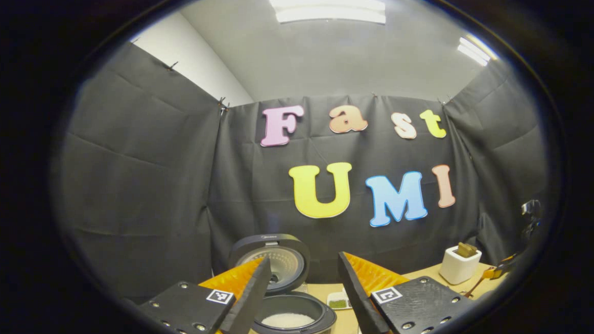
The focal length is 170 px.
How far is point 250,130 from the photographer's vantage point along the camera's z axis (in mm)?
1176

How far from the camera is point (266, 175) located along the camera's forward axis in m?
1.007

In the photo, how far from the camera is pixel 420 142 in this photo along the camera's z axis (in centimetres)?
90.0

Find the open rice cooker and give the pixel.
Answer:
(293, 321)

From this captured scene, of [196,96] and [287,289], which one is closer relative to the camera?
[287,289]

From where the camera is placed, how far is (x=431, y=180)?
79.3 cm

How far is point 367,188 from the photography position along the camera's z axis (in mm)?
859

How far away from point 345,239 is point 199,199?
92.4 cm

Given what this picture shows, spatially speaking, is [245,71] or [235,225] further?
[245,71]

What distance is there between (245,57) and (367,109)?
2304 mm

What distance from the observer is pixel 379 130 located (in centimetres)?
99.2

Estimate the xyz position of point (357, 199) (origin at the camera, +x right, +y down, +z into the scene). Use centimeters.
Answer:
(33.9, 20.4, 84.9)

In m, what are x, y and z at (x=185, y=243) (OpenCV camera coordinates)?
(-0.644, 0.478, 0.669)

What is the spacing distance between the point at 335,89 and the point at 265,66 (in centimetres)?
131.0

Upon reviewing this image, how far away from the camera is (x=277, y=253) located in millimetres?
418

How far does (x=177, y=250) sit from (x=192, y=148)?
0.739m

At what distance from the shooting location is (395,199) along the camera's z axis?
80.3cm

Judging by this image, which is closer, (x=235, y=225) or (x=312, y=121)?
(x=235, y=225)
